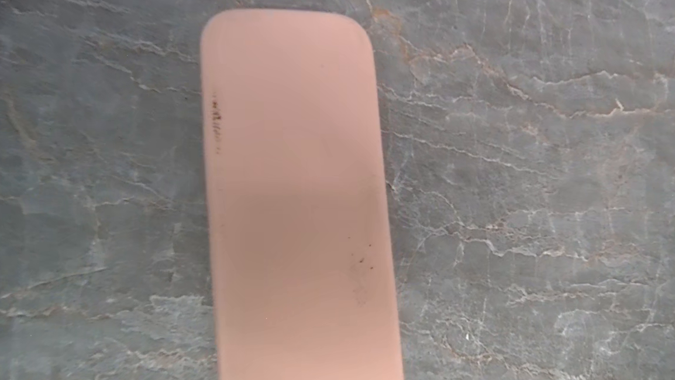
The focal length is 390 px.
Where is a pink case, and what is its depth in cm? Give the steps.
Location: (303, 269)
Opposite edges: (210, 239), (387, 226)
Size in pixels = sqrt((387 - 210)^2 + (239 - 226)^2) = 177 px
Physical size ≈ 6.7 cm
Distance from the camera = focal length * physical size / size in pixels = 390 * 6.7 / 177 = 14.8 cm
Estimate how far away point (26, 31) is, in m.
0.160
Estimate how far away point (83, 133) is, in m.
0.162
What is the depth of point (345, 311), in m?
0.153
